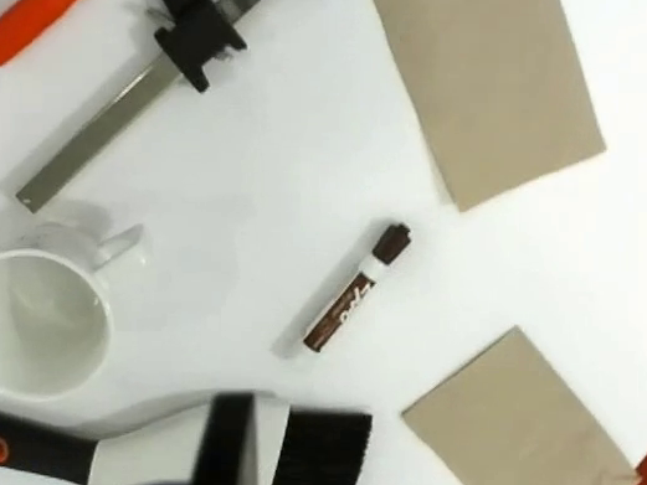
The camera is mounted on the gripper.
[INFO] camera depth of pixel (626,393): 26.4in.
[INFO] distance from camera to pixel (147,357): 24.6in.
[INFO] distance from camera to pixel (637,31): 23.3in.
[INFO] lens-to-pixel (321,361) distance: 25.2in.
